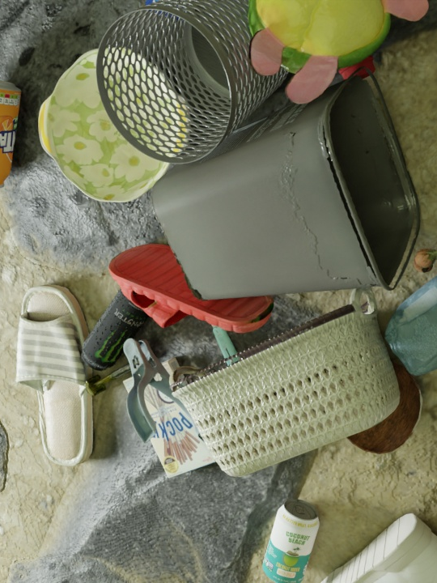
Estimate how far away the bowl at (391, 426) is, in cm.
88.3
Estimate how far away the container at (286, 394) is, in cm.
83.8
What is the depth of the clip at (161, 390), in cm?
95.9
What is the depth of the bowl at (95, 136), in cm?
94.9
